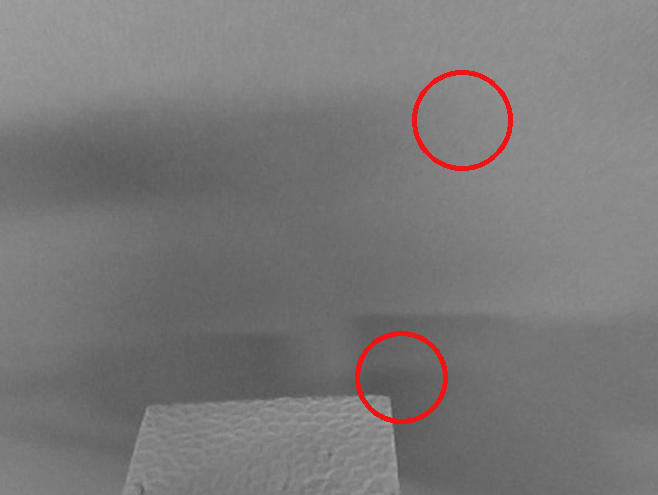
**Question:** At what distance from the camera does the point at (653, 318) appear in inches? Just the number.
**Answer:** 8.2

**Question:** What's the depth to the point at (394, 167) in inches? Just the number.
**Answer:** 8.1

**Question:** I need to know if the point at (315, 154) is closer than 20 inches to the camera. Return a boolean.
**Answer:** true

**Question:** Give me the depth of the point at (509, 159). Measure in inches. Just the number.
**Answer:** 7.8

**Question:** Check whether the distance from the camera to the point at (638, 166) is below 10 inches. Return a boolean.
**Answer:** true

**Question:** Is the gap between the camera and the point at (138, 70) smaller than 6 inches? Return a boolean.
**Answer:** false

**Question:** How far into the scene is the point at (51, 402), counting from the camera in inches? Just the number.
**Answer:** 10.2

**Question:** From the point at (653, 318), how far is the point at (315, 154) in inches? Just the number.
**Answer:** 4.7

